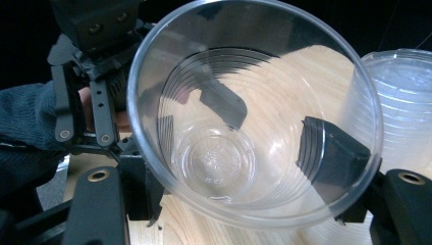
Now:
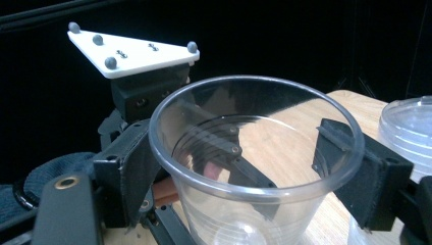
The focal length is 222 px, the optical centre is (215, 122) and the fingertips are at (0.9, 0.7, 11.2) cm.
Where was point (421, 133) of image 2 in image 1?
[391, 84]
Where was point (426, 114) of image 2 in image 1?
[398, 67]
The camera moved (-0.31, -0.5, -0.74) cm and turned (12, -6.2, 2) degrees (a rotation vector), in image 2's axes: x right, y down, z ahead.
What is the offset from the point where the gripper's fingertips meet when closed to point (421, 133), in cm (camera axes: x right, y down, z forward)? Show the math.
Match in image 1: (391, 84)
Lens distortion: small
Without the rotation = (391, 84) rotated by (-12, 6.2, -2) degrees = (429, 122)
Shift in y = 122 - 133 = -11 px
Pixels from centre = 122 - 122 = 0 px
Depth = (focal length × move down - pixels from centre × move ahead) / shift = (222 × (-0.5) - 0 × (-0.74)) / (-11) = (-111 - 0) / (-11) = -111 / (-11) = 10.1 cm
Right of the camera = (x - centre x) × depth / focal length = (421 - 215) × 10.1 / 222 = 9.4 cm
Down from the camera = (y - centre y) × depth / focal length = (133 - 122) × 10.1 / 222 = 0.5 cm
Offset = (right, down, depth) - fingertips = (9.4, 0.5, 10.1) - (0.9, 0.7, 11.2) = (8.5, -0.2, -1.1) cm
Between the fingers? no
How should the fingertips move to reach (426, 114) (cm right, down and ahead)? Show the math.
Match in image 1: (398, 67)
Lens distortion: small
Without the rotation = (398, 67) rotated by (-12, 6.2, -2) degrees = (434, 104)
Shift in y = 104 - 114 = -10 px
Pixels from centre = 104 - 122 = -18 px
Depth = (focal length × move down - pixels from centre × move ahead) / shift = (222 × (-0.5) - (-18) × (-0.74)) / (-10) = (-111 - 13.32) / (-10) = -124.32 / (-10) = 12.4 cm
Right of the camera = (x - centre x) × depth / focal length = (426 - 215) × 12.4 / 222 = 11.8 cm
Down from the camera = (y - centre y) × depth / focal length = (114 - 122) × 12.4 / 222 = -0.4 cm
Offset = (right, down, depth) - fingertips = (11.8, -0.4, 12.4) - (0.9, 0.7, 11.2) = (10.9, -1.1, 1.2) cm
Between the fingers? no
